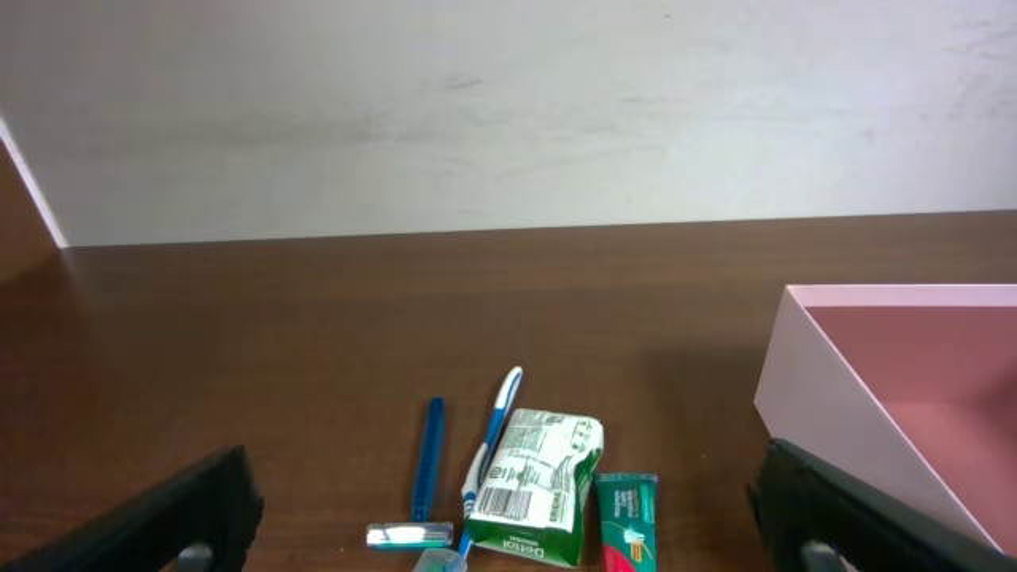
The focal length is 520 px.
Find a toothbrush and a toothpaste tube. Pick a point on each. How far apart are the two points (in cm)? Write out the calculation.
Toothbrush: at (506, 394), depth ≈ 35.6 cm
Toothpaste tube: at (626, 490), depth ≈ 28.2 cm
Difference in the image plane ≈ 7.6 cm
Depth difference = 35.6 − 28.2 = 7.4 cm
Total distance = √(difference in the image plane² + depth difference²) = √(7.6² + 7.4²) = 10.6 cm
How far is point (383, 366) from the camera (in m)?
0.401
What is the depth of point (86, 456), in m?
0.330
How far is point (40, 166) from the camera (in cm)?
59.6
